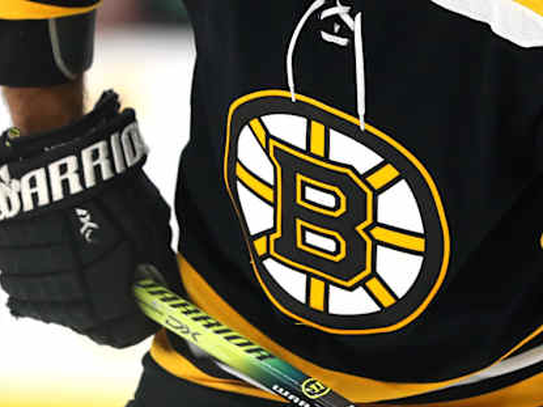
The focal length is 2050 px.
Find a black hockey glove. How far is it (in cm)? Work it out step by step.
Position in the image: (75, 223)
Opposite edges: (54, 131), (104, 343)
Size in the image = sqrt((104 - 54)^2 + (343 - 131)^2) = 218 px
Actual size ≈ 23.6 cm
Distance from the camera = focal length * actual size / size in the image = 2050 * 23.6 / 218 = 221.9 cm
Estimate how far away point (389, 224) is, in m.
1.966
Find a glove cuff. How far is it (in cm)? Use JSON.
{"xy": [58, 164], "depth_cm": 219.6}
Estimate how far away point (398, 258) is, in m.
1.974
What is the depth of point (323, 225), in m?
2.014
